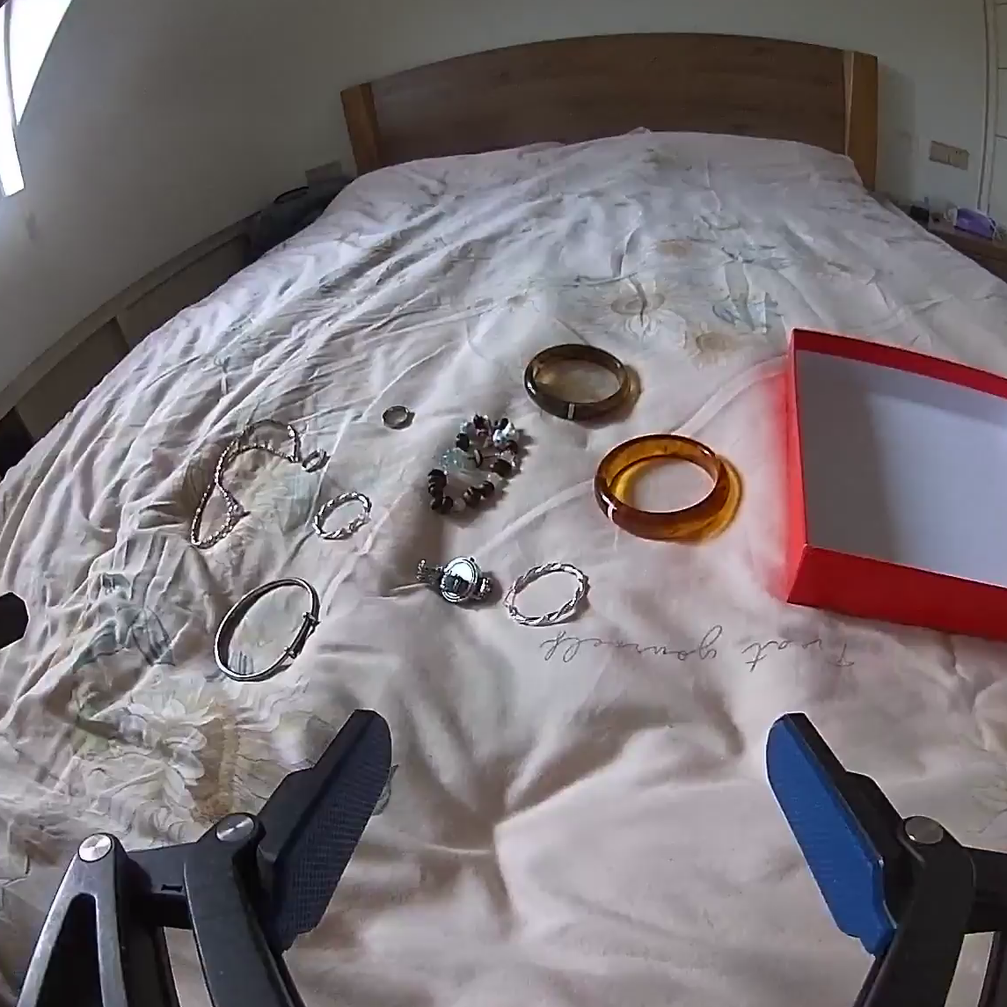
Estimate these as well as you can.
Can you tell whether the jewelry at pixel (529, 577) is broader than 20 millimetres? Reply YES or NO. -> YES
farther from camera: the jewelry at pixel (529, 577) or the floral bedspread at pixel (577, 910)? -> the jewelry
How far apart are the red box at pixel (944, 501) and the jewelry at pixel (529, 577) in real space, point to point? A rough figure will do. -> 246 millimetres
